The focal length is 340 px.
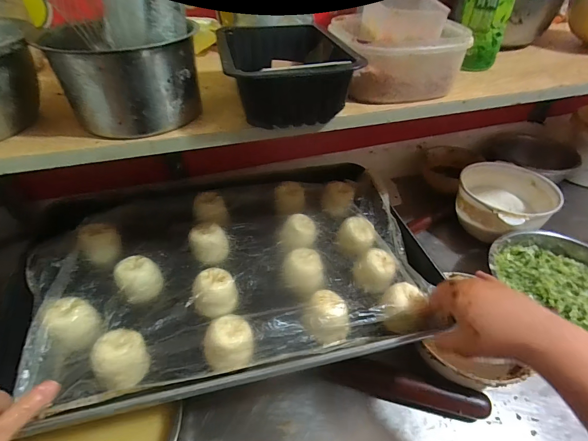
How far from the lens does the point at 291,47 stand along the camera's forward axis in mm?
459

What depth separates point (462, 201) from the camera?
70.7cm

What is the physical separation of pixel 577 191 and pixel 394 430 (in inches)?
32.46

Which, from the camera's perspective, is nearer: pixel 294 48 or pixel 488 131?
pixel 294 48

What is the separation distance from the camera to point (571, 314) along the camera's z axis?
0.55m

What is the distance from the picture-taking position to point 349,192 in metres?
0.63

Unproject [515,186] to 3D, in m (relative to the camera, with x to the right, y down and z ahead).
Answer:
(0.491, -0.076, 0.746)

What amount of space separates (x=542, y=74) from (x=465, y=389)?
0.46m

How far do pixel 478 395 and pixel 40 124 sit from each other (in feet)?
2.10

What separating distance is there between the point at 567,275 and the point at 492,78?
0.39 metres

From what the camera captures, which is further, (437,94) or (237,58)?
(237,58)

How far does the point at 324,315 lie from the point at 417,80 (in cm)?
30.3

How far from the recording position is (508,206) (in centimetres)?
75.4

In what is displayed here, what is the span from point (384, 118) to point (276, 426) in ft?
1.42

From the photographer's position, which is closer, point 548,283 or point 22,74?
point 22,74

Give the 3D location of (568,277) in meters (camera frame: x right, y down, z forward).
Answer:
(0.490, 0.102, 0.600)

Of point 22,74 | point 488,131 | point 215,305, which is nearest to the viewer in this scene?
point 22,74

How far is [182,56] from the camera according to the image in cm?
32.9

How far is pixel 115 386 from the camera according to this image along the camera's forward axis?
378 millimetres

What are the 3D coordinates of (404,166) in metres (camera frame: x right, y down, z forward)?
(0.292, -0.143, 0.887)

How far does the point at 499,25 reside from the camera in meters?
0.46

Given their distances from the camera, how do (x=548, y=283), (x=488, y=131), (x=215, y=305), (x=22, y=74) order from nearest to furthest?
1. (x=22, y=74)
2. (x=215, y=305)
3. (x=548, y=283)
4. (x=488, y=131)

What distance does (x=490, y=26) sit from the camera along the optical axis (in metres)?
0.45
